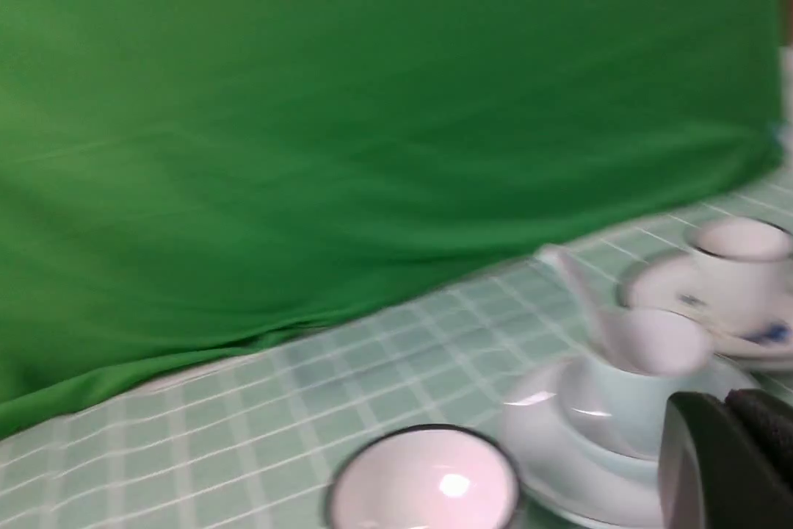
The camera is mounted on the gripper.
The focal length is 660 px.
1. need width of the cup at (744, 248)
The cup at (744, 248): about 6.9 cm.
